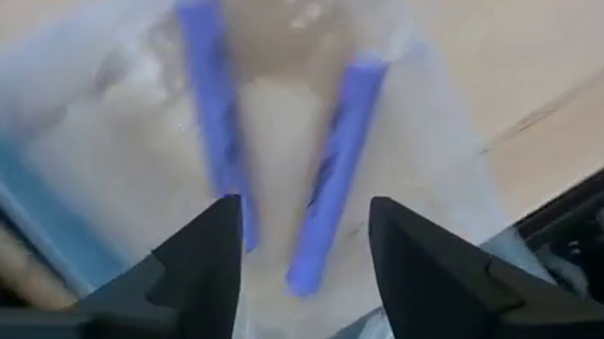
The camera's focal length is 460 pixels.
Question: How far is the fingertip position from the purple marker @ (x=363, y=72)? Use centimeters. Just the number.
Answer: 10.2

